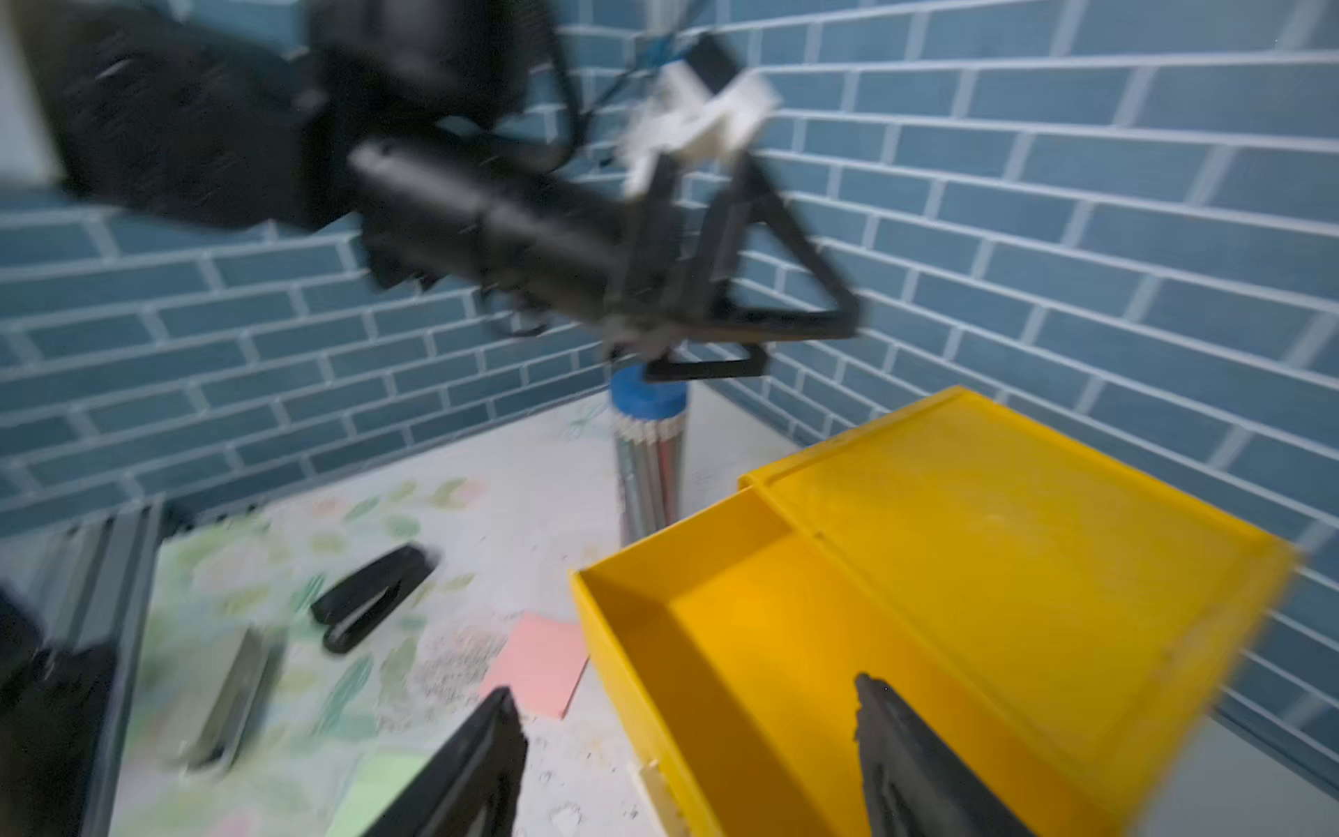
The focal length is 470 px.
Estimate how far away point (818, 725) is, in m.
0.225
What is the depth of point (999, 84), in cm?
40.8
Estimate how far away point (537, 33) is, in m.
0.167
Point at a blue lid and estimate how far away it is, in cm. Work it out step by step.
Position in the image: (648, 402)
Endpoints: (611, 380), (684, 410)
Apparent size = √((684 − 611)² + (410 − 380)²) = 79 px
Real size ≈ 6.4 cm
Depth = focal length × real size / apparent size = 470 × 6.4 / 79 = 38.1 cm
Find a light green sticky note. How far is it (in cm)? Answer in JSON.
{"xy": [388, 768], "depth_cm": 34.6}
